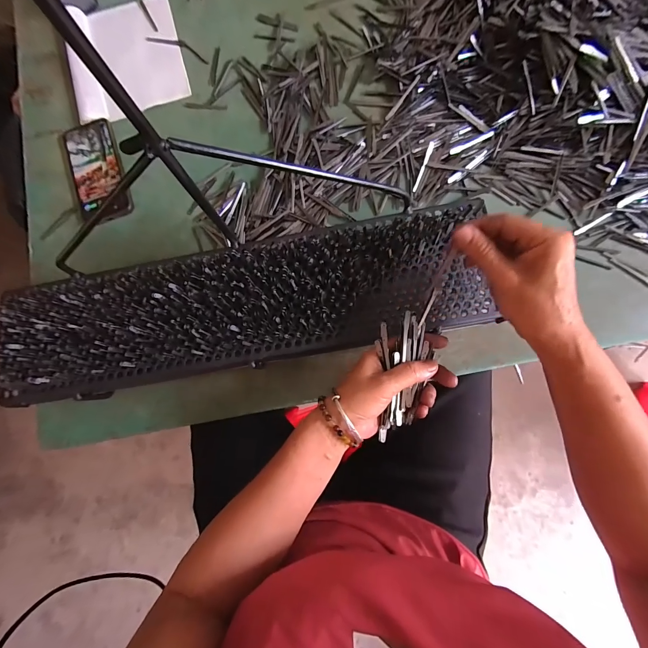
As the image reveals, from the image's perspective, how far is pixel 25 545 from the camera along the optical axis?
1099 millimetres

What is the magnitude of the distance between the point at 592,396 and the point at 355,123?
1.475ft

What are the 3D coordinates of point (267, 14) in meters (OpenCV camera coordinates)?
(-0.089, -0.487, 0.516)

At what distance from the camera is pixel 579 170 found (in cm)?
42.9

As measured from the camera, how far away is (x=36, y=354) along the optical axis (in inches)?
14.22

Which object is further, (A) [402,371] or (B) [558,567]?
(B) [558,567]

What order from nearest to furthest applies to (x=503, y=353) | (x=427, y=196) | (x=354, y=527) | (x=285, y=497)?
1. (x=285, y=497)
2. (x=354, y=527)
3. (x=503, y=353)
4. (x=427, y=196)

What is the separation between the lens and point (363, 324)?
1.206 ft

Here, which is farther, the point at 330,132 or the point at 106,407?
the point at 330,132

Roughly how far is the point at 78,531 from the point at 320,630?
1.269 meters

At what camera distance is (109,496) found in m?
1.041

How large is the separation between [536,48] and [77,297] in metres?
0.644

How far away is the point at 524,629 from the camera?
0.636ft

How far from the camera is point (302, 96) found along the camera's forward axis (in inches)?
19.11

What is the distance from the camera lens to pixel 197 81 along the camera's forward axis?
513mm

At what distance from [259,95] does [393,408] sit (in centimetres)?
49.8

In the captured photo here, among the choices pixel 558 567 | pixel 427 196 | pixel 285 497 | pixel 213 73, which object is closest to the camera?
pixel 285 497

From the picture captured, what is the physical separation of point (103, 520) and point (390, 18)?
1506 millimetres

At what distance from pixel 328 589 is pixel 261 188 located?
18.41 inches

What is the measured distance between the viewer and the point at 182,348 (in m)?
0.356

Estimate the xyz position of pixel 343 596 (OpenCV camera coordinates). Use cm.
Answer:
(1.4, 19.5, 22.1)

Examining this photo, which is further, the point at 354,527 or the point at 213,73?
the point at 213,73

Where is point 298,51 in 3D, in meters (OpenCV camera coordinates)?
(-0.039, -0.411, 0.492)
